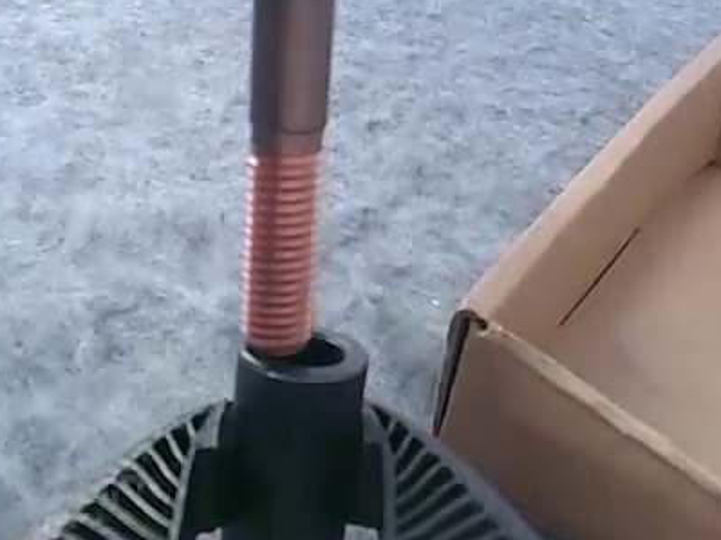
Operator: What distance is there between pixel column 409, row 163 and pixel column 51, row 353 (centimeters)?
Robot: 11.9 cm.
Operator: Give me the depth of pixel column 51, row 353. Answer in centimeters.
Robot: 20.0 cm.
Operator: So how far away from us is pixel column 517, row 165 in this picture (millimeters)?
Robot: 256 mm.
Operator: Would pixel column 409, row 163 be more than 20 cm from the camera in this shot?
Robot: Yes.
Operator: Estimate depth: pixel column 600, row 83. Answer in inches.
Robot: 11.5 in.
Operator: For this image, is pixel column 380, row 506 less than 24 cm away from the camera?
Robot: Yes.
